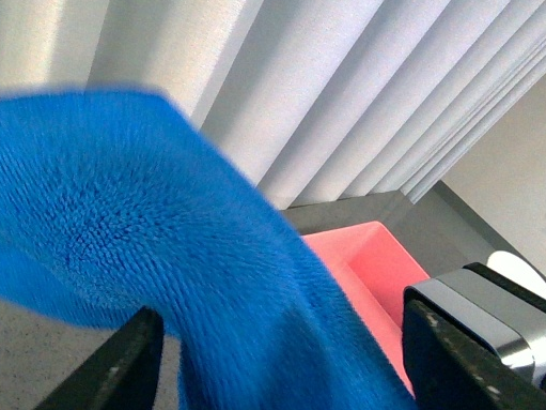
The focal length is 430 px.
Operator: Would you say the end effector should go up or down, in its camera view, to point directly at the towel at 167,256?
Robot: Up.
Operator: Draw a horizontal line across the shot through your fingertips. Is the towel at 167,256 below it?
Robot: No.
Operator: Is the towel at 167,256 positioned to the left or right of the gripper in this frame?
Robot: Left.
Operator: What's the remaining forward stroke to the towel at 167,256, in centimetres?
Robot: 1 centimeter.
